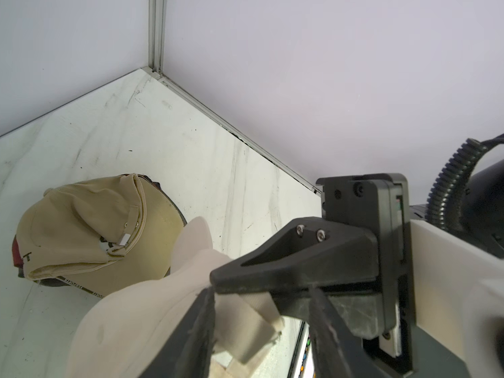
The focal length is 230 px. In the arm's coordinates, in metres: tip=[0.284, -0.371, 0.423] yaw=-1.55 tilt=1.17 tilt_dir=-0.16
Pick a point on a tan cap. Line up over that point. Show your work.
Tan cap: at (87, 226)
Where the gripper would land: (255, 306)
Offset right in the picture ≈ -0.184 m
Offset up in the picture ≈ 0.155 m
Picture right, in the arm's axes = (cos(yaw), sin(yaw)) = (cos(-1.55), sin(-1.55)) = (0.021, -1.000)
Picture up, in the arm's axes = (-sin(yaw), cos(yaw)) = (1.000, 0.021)
Move = offset right × picture right + offset up × picture up = -0.184 × (0.021, -1.000) + 0.155 × (1.000, 0.021) = (0.151, 0.187) m
New position = tip + move = (0.284, -0.371) + (0.151, 0.187) = (0.435, -0.184) m
Distance to move = √(0.151² + 0.187²) = 0.240 m
Lined up to begin with (within 0.02 m)? 0.240 ≥ 0.02, so no
